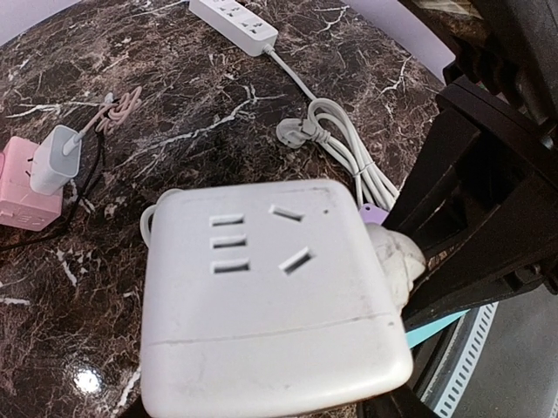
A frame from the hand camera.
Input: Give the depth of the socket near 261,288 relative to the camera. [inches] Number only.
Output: 2.3
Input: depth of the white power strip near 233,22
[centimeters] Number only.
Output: 36.1
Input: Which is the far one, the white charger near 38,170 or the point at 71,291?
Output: point at 71,291
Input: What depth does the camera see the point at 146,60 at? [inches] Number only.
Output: 13.2
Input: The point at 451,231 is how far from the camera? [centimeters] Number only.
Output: 11.9
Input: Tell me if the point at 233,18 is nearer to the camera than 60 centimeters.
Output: Yes
